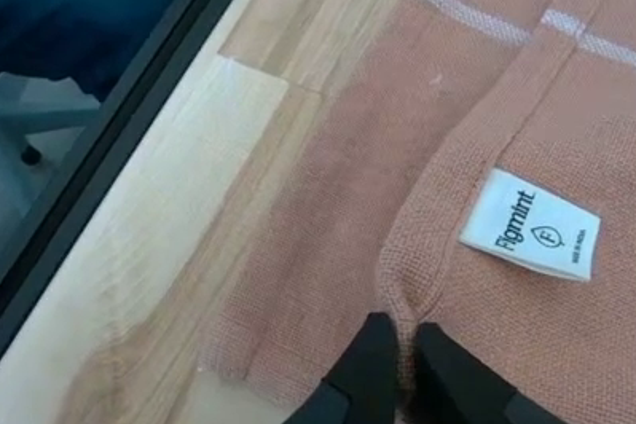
(1) Depth to the small white label, please. Give it in cm. A rough figure will do.
Solution: ~14 cm
(2) Hey, how wide's the small white label? Give it in cm. A rough figure will do.
Solution: ~3 cm
